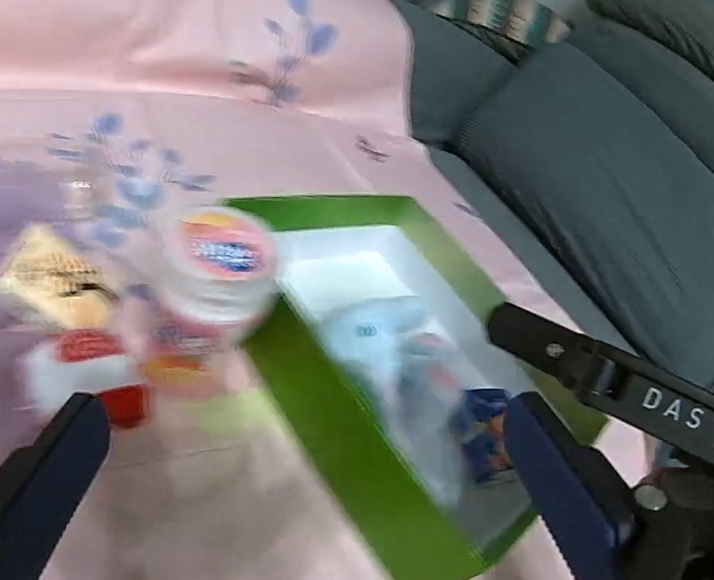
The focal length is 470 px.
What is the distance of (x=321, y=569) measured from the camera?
226 mm

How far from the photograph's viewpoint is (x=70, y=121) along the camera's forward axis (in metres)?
0.389

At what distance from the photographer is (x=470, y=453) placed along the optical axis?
0.321 metres

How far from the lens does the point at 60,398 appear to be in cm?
18.6

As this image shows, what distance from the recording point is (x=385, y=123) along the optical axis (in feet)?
2.464

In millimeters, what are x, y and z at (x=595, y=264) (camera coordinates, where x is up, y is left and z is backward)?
(37, -397, -710)

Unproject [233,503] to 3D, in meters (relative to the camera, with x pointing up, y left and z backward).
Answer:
(-0.117, 0.065, -0.232)

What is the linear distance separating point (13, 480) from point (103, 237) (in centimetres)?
29.3

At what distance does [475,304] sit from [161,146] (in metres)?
0.332

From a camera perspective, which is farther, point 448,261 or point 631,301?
point 631,301

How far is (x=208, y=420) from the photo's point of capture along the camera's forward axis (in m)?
0.262

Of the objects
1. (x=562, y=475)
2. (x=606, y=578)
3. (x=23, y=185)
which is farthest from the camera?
(x=23, y=185)

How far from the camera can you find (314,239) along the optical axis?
0.387 m

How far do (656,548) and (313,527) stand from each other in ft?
0.723

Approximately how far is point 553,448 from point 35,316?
0.837 ft

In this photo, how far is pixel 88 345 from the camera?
21.2 cm

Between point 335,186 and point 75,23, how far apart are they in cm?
37.1

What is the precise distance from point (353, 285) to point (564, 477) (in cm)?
33.4

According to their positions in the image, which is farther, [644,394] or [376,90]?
[376,90]

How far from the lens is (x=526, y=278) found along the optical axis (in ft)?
2.062

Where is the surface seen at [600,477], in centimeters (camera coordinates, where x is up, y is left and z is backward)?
(-3.6, -4.7, -7.6)

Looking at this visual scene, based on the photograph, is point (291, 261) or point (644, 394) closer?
point (644, 394)

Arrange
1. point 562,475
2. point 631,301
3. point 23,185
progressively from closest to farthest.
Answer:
1. point 562,475
2. point 23,185
3. point 631,301
